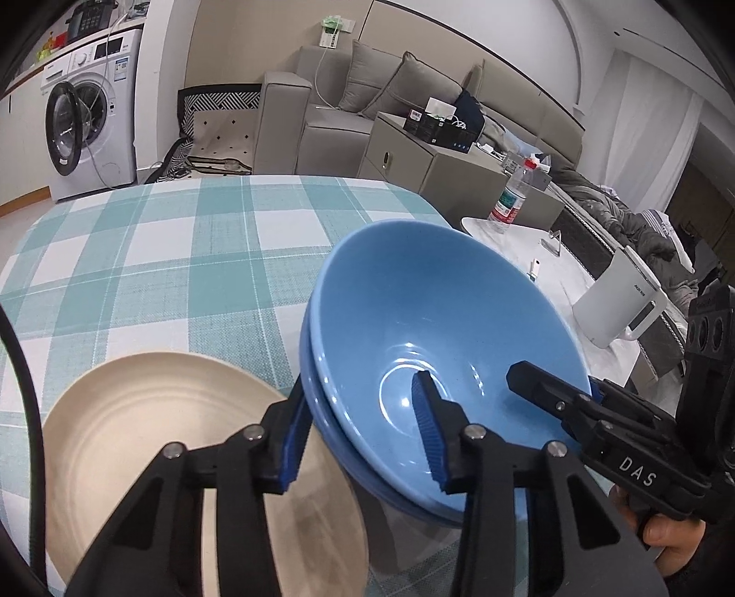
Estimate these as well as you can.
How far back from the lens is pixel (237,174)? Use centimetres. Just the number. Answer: 123.3
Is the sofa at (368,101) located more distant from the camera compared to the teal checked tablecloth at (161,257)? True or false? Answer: true
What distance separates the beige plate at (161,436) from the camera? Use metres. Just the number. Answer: 0.123
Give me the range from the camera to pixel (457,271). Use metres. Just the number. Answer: 0.184
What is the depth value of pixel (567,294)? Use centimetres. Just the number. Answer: 61.8
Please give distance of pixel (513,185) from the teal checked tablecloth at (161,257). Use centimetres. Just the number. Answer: 76.9
